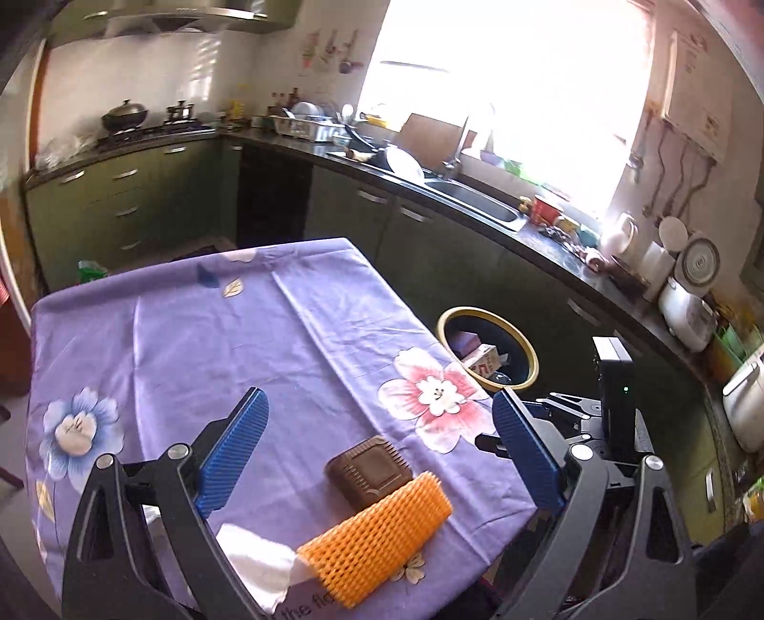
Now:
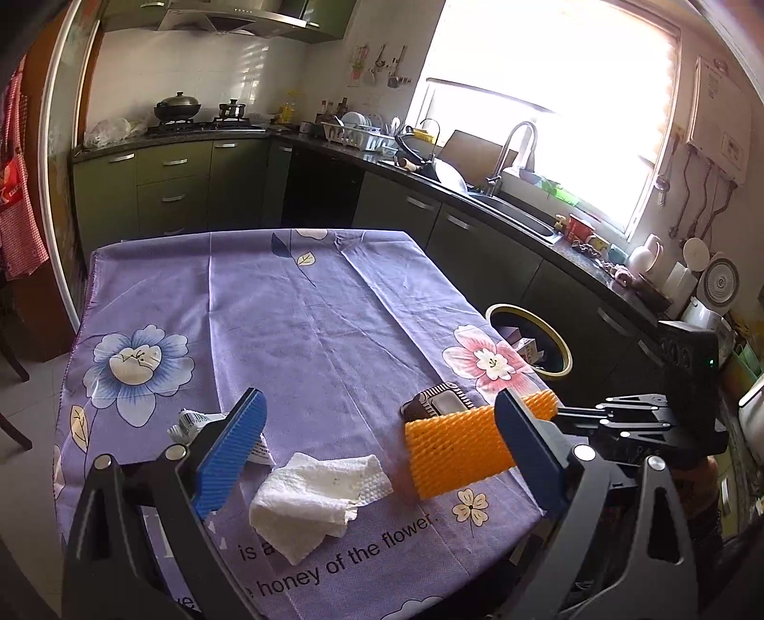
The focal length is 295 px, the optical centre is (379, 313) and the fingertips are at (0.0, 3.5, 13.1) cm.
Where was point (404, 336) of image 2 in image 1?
[333, 376]
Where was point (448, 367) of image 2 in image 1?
[383, 409]
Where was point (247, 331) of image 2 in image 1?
[170, 388]
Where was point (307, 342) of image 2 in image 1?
[229, 396]
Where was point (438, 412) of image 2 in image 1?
[363, 477]
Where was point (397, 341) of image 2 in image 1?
[326, 382]
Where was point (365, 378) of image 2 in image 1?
[288, 434]
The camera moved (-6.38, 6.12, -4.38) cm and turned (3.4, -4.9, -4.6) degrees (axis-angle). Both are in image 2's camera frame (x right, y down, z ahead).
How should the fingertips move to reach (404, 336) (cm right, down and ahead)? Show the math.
In image 1: (333, 376)
Lens distortion: small
Without the rotation = (333, 376) rotated by (-3.4, 4.9, 4.6) degrees = (352, 391)
Disparity in y = 391 - 336 = 55 px
Pixels from centre = 391 - 313 = 78 px
Depth = (focal length * move down - pixels from centre * move ahead) / disparity = (295 * 6.12 - 78 * (-4.38)) / 55 = (1805.4 - (-341.64)) / 55 = 2147.04 / 55 = 39.0 cm
Right of the camera ≈ 3.3 cm
Down from the camera ≈ 3.2 cm
Offset = (right, down, depth) - fingertips = (3.3, 3.2, 39.0) - (0.0, 3.5, 13.1) = (3.3, -0.3, 25.9) cm
Is that point where the fingertips would close? no
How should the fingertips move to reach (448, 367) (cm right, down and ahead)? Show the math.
In image 1: (383, 409)
Lens distortion: small
Without the rotation = (383, 409) rotated by (-3.4, 4.9, 4.6) degrees = (400, 430)
Disparity in y = 430 - 367 = 63 px
Pixels from centre = 430 - 313 = 117 px
Depth = (focal length * move down - pixels from centre * move ahead) / disparity = (295 * 6.12 - 117 * (-4.38)) / 63 = (1805.4 - (-512.46)) / 63 = 2317.86 / 63 = 36.8 cm
Right of the camera ≈ 8.8 cm
Down from the camera ≈ 7.0 cm
Offset = (right, down, depth) - fingertips = (8.8, 7.0, 36.8) - (0.0, 3.5, 13.1) = (8.8, 3.5, 23.7) cm
Is that point where the fingertips would close? no
